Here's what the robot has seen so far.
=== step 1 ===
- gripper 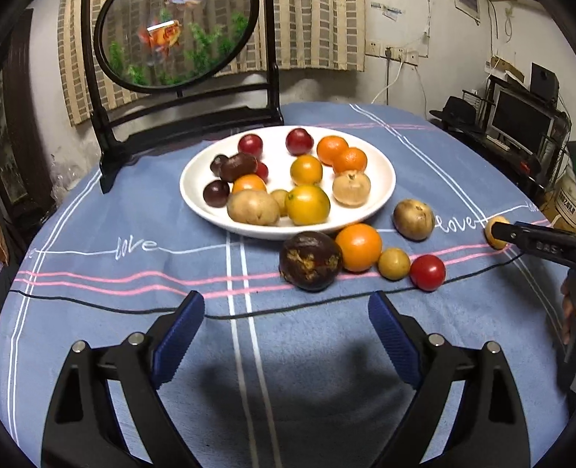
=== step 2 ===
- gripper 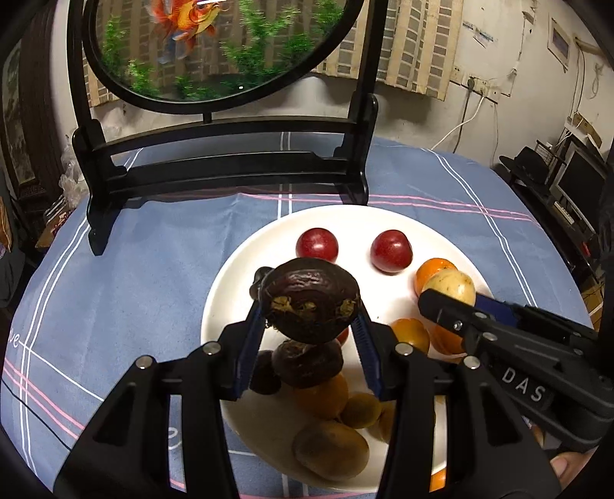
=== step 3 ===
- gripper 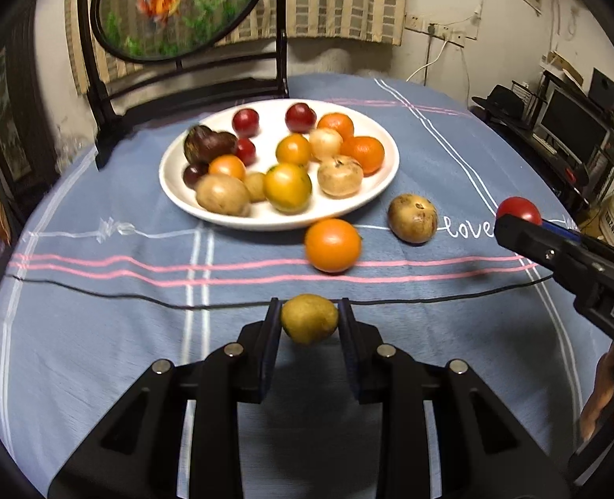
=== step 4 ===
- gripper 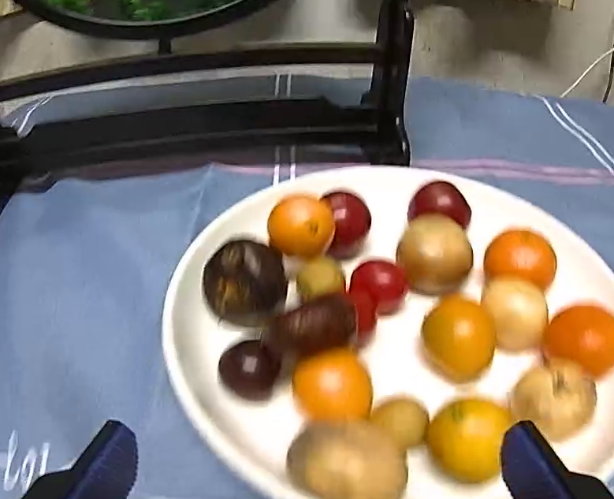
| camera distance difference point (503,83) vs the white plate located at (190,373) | 78.9 centimetres |
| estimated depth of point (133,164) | 40.6 centimetres |
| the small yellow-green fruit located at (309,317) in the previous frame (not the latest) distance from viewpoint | 10.7 centimetres |
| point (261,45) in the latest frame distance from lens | 33.8 centimetres |
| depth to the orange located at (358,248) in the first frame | 16.5 centimetres |
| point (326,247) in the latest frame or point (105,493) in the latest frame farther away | point (326,247) in the latest frame |
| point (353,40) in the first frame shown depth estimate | 65.8 centimetres |
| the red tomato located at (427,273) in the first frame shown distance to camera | 15.3 centimetres |
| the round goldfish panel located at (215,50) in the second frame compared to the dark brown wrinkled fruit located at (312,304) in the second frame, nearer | the dark brown wrinkled fruit |
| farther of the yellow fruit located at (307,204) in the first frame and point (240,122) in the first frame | point (240,122) in the first frame |
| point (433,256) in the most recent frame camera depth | 25.8 centimetres |
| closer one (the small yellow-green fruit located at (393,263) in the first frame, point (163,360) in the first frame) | point (163,360) in the first frame |
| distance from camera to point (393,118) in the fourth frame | 35.7 centimetres |
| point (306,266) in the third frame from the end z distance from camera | 9.9 centimetres |
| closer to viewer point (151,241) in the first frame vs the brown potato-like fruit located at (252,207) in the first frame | the brown potato-like fruit located at (252,207) in the first frame |
